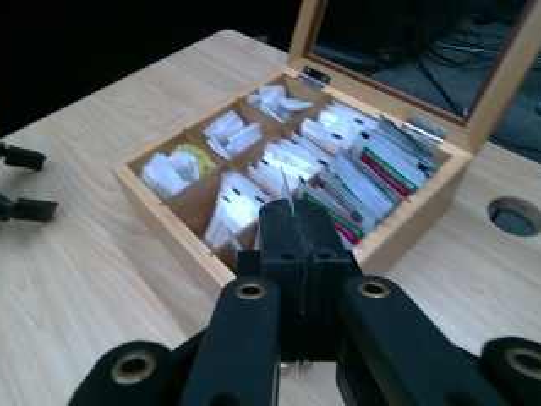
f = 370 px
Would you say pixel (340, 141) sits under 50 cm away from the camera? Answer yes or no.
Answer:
yes
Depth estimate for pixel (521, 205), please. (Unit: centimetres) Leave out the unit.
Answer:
37.3
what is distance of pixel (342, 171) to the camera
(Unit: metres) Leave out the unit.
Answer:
0.297
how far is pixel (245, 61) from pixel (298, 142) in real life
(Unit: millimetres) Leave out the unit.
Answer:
305
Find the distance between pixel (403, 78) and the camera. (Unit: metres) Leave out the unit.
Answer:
1.636
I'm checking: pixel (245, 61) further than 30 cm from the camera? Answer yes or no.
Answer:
yes
